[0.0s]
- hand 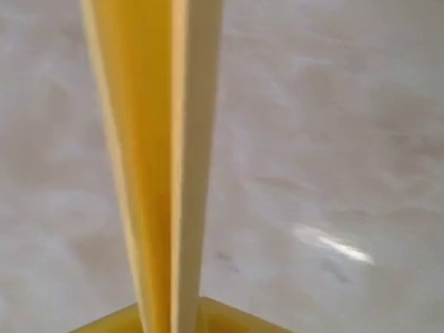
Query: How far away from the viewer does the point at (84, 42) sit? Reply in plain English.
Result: The depth at the point at (84, 42) is 14.0 inches.
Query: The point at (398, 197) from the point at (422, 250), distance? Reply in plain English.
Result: The point at (398, 197) and the point at (422, 250) are 1.0 inches apart.
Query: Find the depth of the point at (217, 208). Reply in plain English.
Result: The point at (217, 208) appears at a camera distance of 12.1 inches.
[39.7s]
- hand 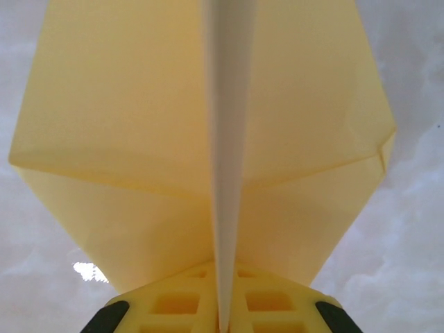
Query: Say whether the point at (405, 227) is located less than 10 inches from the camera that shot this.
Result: yes
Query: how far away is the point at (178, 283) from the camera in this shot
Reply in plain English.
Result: The range from the camera to the point at (178, 283) is 2.9 inches.
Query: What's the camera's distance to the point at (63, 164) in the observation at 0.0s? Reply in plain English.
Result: Seen from the camera, the point at (63, 164) in the observation at 0.0s lies at a depth of 13.5 inches.
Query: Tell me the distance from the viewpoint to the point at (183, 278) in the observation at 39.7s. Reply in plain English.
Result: The depth of the point at (183, 278) in the observation at 39.7s is 3.0 inches.
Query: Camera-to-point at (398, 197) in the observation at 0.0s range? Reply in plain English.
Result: The point at (398, 197) in the observation at 0.0s is at a depth of 11.1 inches.
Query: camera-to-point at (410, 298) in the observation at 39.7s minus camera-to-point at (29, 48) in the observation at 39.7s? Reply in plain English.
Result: From the camera, the point at (410, 298) in the observation at 39.7s is more distant than the point at (29, 48) in the observation at 39.7s by 1.3 inches.
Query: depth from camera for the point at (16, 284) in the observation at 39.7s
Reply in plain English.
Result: The distance between the lens and the point at (16, 284) in the observation at 39.7s is 4.9 inches.
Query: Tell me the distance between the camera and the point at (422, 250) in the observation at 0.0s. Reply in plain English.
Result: Along the camera's viewing axis, the point at (422, 250) in the observation at 0.0s is 10.8 inches out.
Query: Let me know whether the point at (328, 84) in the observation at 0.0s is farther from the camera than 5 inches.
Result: yes
